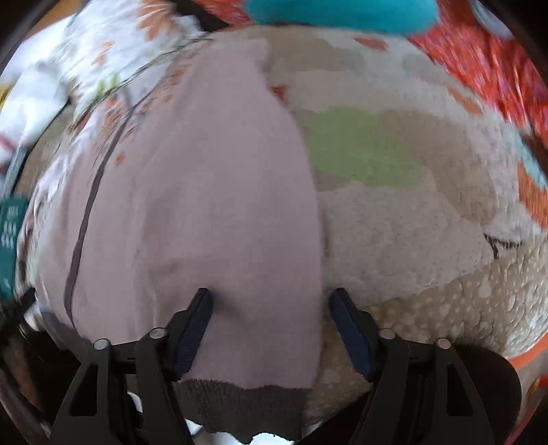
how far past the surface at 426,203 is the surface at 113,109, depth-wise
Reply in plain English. by 6.9 in
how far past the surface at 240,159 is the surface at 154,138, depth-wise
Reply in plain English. by 1.6 in
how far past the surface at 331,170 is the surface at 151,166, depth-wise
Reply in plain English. by 1.2 in
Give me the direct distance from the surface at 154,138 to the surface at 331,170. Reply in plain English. Roughly 7.2 in.
